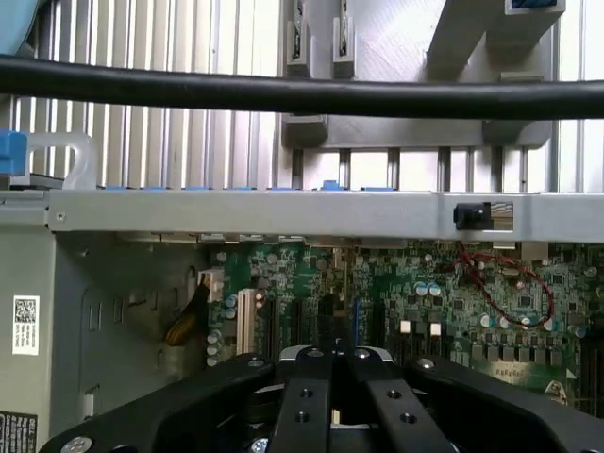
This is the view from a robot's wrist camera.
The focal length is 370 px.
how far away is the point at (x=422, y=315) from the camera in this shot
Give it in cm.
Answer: About 27.6cm
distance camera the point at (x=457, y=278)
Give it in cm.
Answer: About 27.2cm
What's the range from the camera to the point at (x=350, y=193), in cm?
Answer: About 13.6cm
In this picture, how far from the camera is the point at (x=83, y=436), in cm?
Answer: About 7.3cm
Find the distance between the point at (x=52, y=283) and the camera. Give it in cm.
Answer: About 16.0cm
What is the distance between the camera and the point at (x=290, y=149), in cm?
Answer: About 31.5cm
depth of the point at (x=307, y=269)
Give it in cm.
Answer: About 29.2cm
